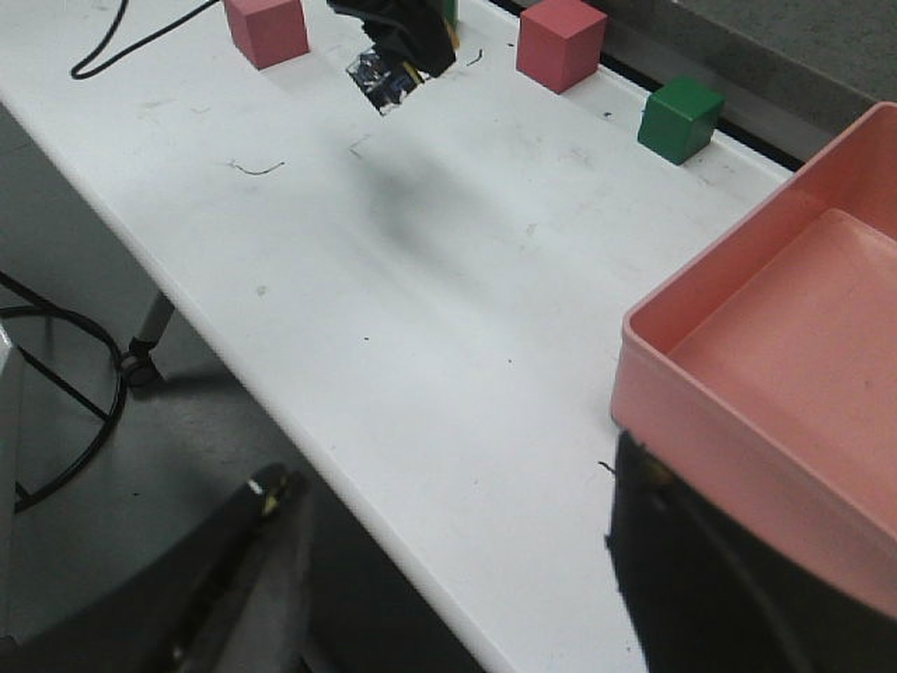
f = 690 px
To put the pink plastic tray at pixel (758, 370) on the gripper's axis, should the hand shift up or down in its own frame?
Shift down.
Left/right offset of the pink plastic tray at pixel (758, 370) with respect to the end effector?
21.5 cm to the right, roughly.
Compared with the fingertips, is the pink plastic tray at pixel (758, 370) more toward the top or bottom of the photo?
The pink plastic tray at pixel (758, 370) is closer to the top edge than the fingertips.
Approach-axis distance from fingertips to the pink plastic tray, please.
34.7 cm ahead.
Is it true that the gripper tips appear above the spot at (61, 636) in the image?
Yes.
